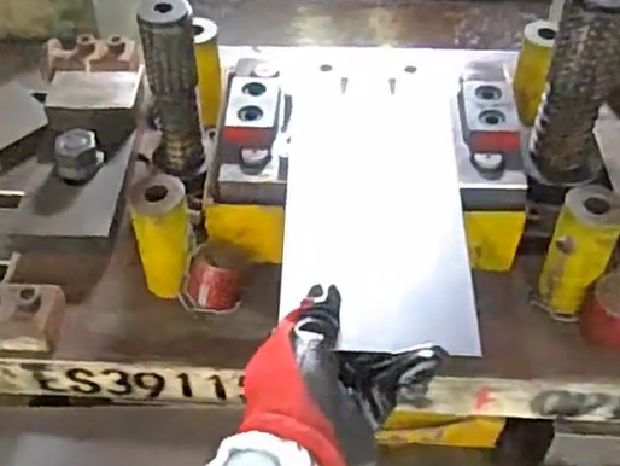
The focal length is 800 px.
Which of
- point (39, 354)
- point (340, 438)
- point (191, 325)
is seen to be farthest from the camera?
point (191, 325)

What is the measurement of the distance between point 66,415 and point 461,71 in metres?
0.413

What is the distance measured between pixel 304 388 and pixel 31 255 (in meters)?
0.327

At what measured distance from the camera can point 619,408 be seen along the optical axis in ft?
1.942

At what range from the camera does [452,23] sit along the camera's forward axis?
1.445 m

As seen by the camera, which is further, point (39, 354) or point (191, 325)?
point (191, 325)

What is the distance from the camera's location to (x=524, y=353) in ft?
1.956

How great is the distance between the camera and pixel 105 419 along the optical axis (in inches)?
23.88

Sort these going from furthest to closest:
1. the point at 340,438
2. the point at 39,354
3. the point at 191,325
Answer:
the point at 191,325 > the point at 39,354 > the point at 340,438

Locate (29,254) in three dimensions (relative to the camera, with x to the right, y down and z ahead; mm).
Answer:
(-231, 17, 647)

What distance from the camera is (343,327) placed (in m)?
0.500

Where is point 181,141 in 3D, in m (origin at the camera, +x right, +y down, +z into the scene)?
(-0.105, -0.074, 0.642)

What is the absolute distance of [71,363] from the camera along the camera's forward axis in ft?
1.922

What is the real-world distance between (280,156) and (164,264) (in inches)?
4.59

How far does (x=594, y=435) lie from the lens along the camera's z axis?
23.75 inches

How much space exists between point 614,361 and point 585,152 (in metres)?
0.162

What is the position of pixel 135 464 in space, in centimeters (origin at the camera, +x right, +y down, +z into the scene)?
(-13.1, 17.3, 59.8)

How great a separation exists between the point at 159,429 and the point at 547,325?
0.994 ft

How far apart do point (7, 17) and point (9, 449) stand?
2.258 feet

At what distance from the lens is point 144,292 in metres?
0.630

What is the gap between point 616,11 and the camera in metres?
0.535

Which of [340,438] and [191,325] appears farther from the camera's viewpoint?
[191,325]

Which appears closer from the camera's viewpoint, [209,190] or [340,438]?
[340,438]
